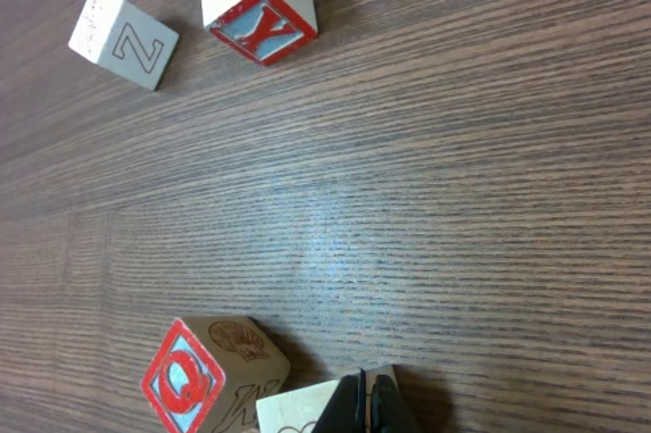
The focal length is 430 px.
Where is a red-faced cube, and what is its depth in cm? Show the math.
Position in the image: (267, 27)
Endpoints: (211, 32), (316, 32)
Apparent span = 316 − 211 = 105 px
Actual span ≈ 3.8 cm
Depth = focal length × actual span / apparent span = 430 × 3.8 / 105 = 15.6 cm
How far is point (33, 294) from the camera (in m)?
0.241
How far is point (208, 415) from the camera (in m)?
0.125
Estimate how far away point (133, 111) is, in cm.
21.8
